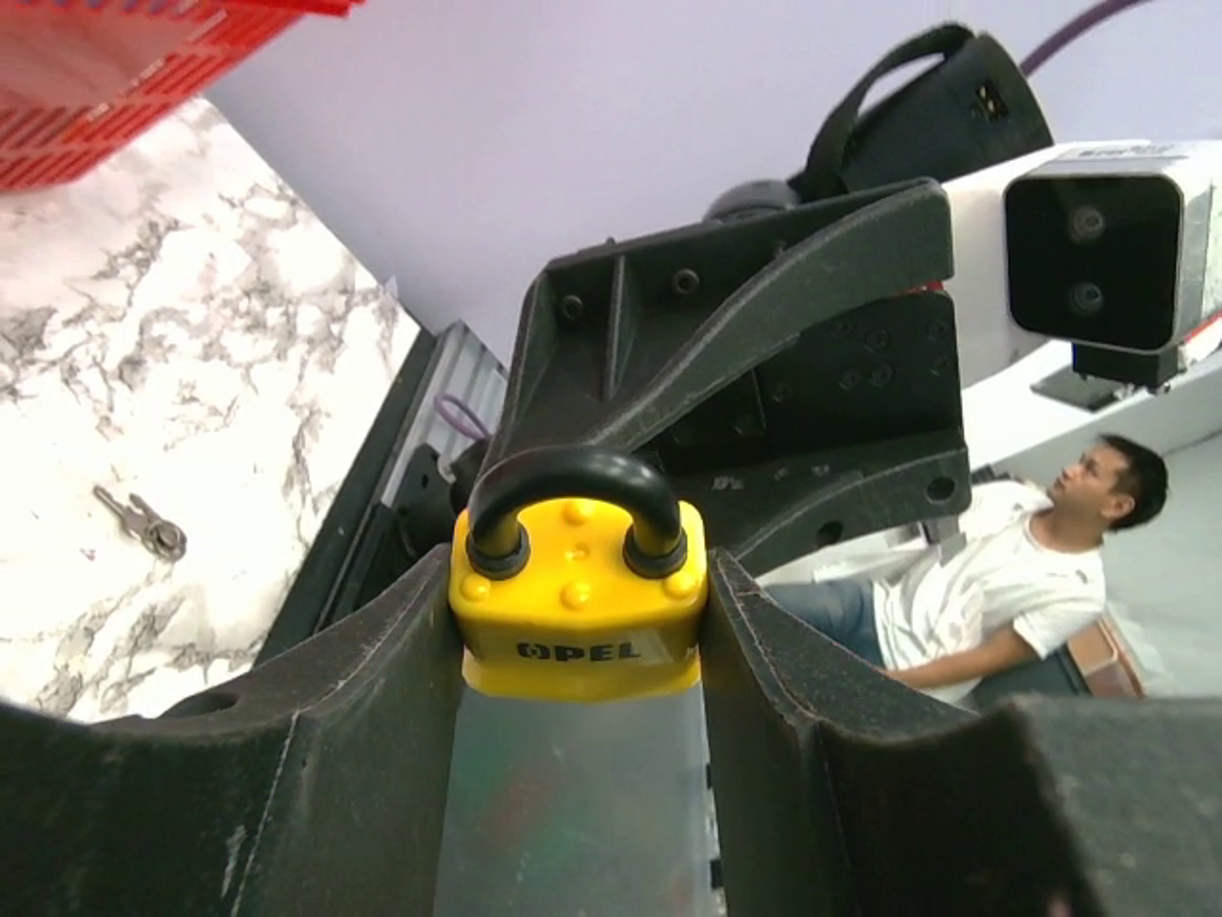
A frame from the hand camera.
Input: Which has more distance from the camera: the silver key at pixel (x=159, y=533) or the yellow padlock at pixel (x=579, y=564)?
Output: the silver key
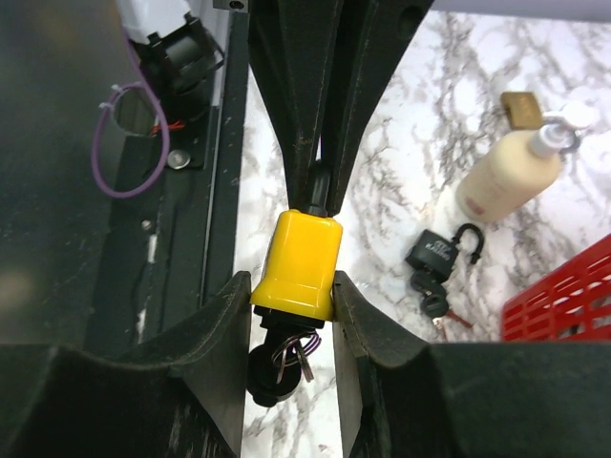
Input: Which has more distance from the camera: the yellow padlock at pixel (x=296, y=285) or the red basket at pixel (x=567, y=305)?
Output: the red basket
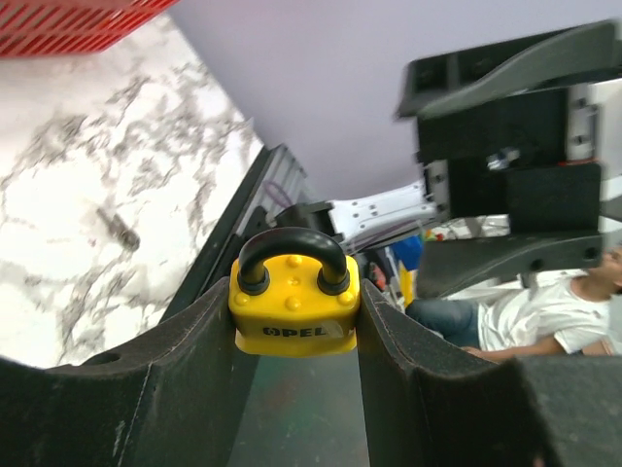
Input: Which has more distance from the camera: the red basket at pixel (x=37, y=28) or the yellow padlock at pixel (x=294, y=286)?
Output: the red basket
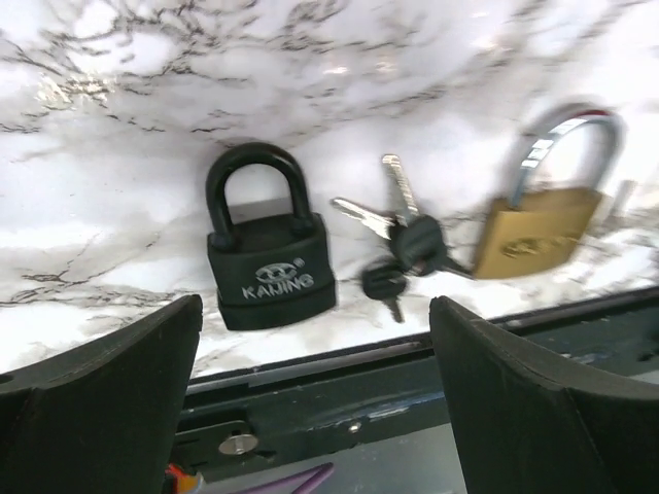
Input: Which has more distance from the camera: the black lock at pixel (x=273, y=275) or the key at pixel (x=383, y=278)?
Output: the key
